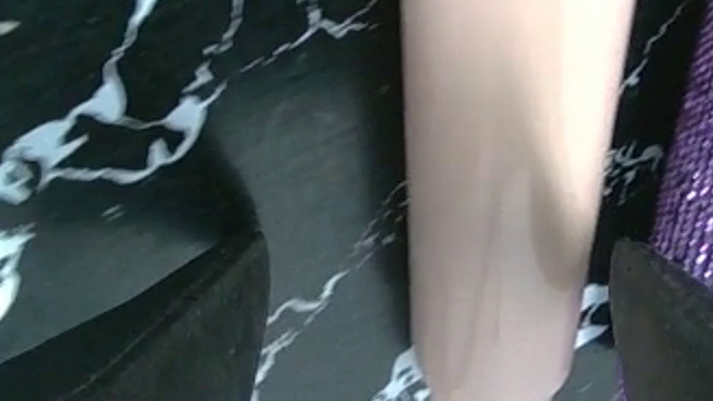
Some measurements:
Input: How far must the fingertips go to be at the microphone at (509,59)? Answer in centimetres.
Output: 5 cm in a straight line.
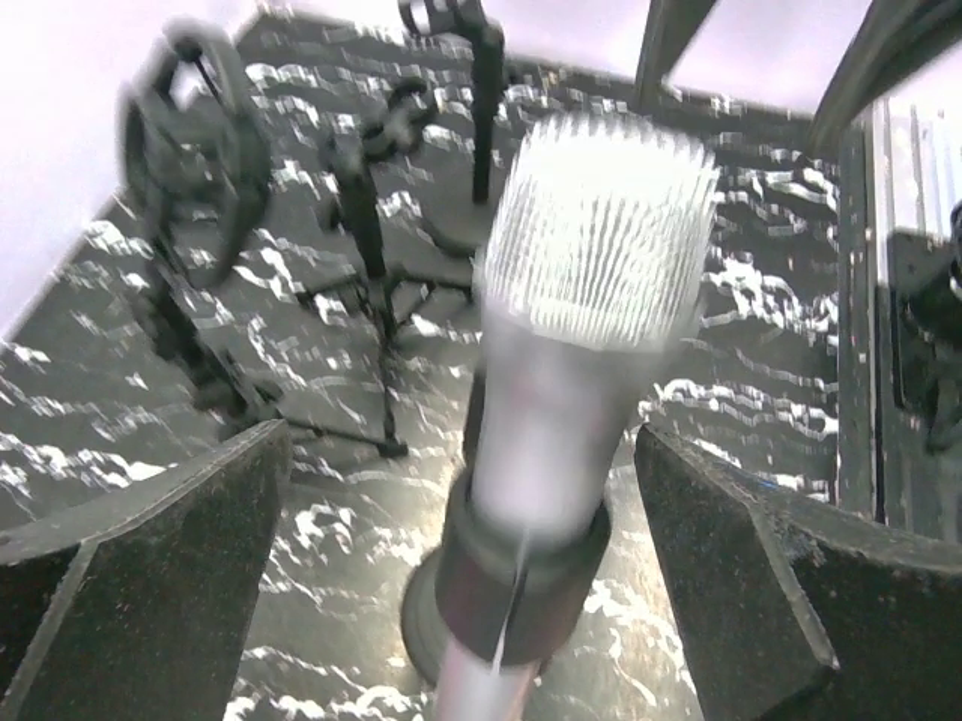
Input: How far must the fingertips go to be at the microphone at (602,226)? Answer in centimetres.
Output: 7 cm in a straight line.
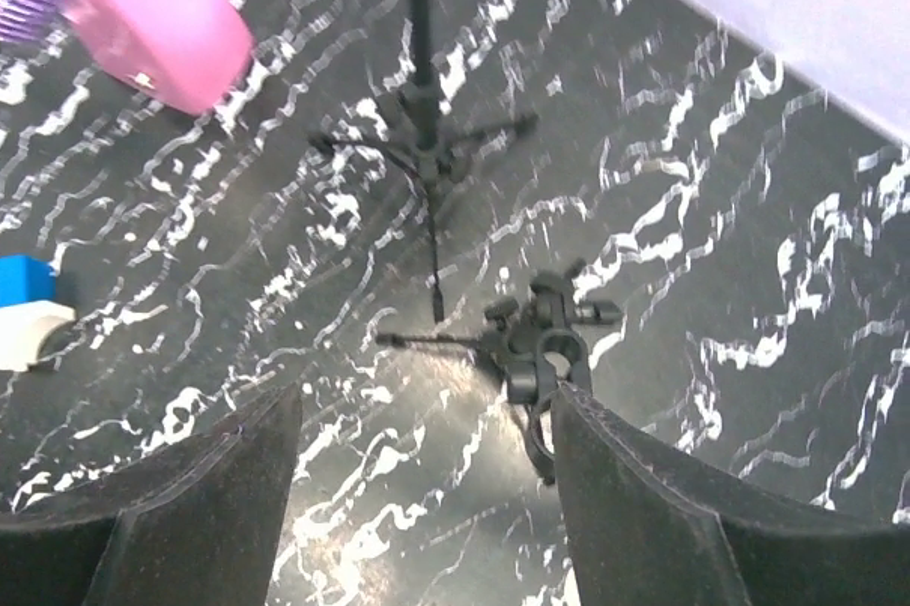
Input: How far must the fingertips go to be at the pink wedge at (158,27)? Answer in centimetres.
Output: 38 cm in a straight line.
